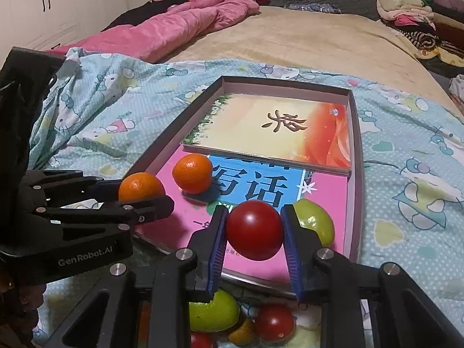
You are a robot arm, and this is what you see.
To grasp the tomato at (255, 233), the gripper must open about 31 mm.
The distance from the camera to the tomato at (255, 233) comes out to 98 mm.
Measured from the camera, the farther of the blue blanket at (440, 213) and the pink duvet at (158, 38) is the pink duvet.
